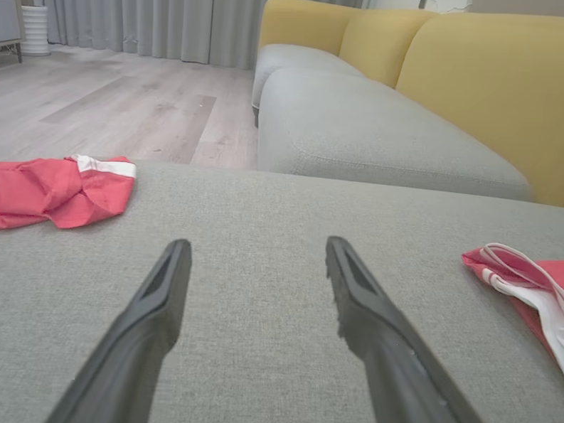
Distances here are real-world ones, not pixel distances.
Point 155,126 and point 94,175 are 146 centimeters apart.
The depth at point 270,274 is 29 centimeters.
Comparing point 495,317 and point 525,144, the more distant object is point 525,144.
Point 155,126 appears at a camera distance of 168 centimeters.
